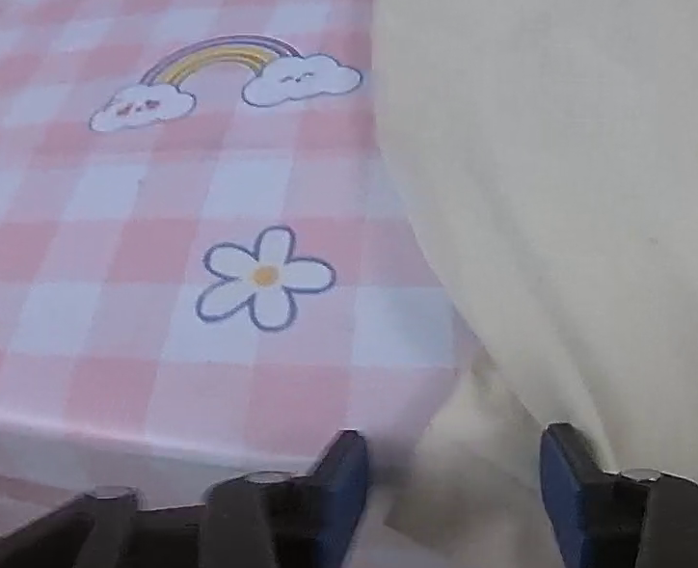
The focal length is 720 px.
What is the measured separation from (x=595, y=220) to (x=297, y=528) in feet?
0.444

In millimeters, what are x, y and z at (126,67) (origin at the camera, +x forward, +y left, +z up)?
(283, 95, 89)

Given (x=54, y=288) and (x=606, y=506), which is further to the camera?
(x=54, y=288)

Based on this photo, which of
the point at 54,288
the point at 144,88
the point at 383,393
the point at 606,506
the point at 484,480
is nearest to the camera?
the point at 606,506

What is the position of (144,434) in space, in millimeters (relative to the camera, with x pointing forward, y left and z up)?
(180, 54, -39)

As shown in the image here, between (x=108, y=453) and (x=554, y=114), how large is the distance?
178mm

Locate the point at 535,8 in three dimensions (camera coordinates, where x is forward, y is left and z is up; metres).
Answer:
(0.278, -0.075, 0.116)

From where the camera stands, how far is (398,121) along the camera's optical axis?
0.233 metres

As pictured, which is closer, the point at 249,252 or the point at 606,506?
the point at 606,506

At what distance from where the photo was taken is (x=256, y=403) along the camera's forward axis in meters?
0.182

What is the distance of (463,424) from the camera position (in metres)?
0.158

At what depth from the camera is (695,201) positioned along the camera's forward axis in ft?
0.653

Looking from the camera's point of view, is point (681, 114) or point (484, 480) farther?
point (681, 114)

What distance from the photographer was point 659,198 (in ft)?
0.663

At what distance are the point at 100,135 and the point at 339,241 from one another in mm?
110

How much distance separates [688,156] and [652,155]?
0.042 ft

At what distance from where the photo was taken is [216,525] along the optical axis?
9.0 cm

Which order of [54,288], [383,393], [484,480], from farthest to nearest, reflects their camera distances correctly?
[54,288] → [383,393] → [484,480]

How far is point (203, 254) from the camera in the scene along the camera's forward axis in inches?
8.47

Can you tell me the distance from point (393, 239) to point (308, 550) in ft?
0.416

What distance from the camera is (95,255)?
21.9 centimetres

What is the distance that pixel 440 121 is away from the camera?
0.759 feet

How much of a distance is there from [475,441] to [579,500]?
5.8cm
